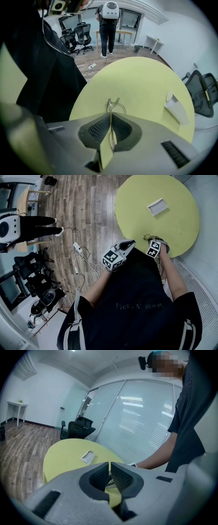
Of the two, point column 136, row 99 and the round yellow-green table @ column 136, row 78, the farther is the round yellow-green table @ column 136, row 78.
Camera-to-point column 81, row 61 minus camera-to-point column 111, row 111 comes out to 1.235 m.
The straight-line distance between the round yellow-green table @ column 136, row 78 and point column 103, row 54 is 1.523 m.
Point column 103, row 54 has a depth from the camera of 1.379 m.
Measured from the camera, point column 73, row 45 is 1.282 m away.
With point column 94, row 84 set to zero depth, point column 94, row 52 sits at 1.429 m.
